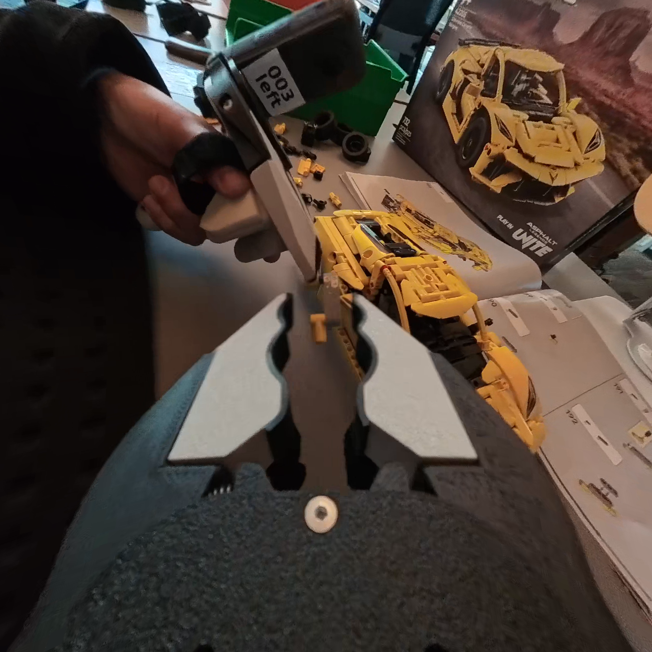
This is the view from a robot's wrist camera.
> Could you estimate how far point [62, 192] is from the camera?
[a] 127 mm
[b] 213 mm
b
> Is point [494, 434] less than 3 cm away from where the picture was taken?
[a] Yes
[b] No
b
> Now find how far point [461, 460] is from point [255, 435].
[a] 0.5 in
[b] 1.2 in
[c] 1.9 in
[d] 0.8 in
c
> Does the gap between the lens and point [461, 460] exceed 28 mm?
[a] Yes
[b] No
a
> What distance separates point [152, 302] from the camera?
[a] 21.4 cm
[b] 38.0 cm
a
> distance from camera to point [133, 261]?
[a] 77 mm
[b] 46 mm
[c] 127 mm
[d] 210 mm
d
